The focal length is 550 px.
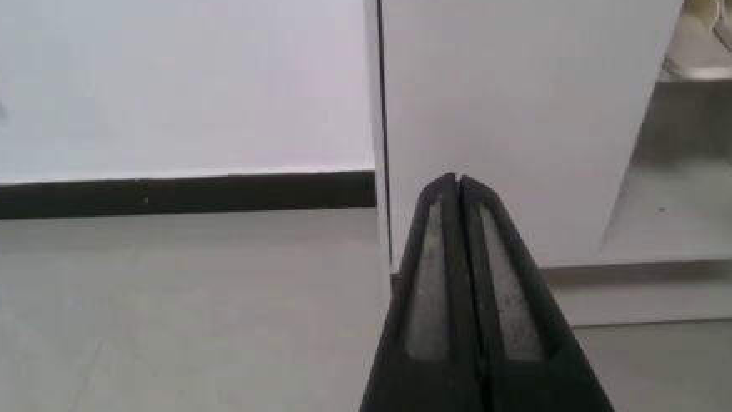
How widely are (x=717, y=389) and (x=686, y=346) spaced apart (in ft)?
0.20

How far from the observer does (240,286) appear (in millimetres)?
741

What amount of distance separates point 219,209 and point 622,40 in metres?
0.61

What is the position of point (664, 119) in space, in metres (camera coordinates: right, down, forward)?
(0.409, -0.119, 0.714)

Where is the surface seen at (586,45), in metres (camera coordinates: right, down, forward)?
(0.171, -0.125, 0.412)

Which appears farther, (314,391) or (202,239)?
(202,239)

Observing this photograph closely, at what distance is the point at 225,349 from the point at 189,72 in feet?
1.14

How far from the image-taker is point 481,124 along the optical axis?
17.95 inches

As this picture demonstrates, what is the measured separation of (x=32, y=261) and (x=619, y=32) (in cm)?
79.4

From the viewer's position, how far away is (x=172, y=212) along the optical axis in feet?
2.75

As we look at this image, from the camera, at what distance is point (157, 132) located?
762 millimetres

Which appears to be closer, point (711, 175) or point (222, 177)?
point (711, 175)

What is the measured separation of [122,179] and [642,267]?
0.73 meters

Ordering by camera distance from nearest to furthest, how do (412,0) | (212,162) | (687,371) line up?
(412,0), (687,371), (212,162)

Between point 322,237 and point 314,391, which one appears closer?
point 314,391

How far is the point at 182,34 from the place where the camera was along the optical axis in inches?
26.62

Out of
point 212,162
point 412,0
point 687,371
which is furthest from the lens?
point 212,162

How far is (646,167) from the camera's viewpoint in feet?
2.16

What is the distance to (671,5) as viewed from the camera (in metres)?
0.39

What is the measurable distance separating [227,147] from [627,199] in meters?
0.53

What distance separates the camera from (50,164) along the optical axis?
79.7 centimetres

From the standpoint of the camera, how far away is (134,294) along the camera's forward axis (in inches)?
29.24

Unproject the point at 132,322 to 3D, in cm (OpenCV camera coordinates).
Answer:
(-29.5, 14.9, 71.0)
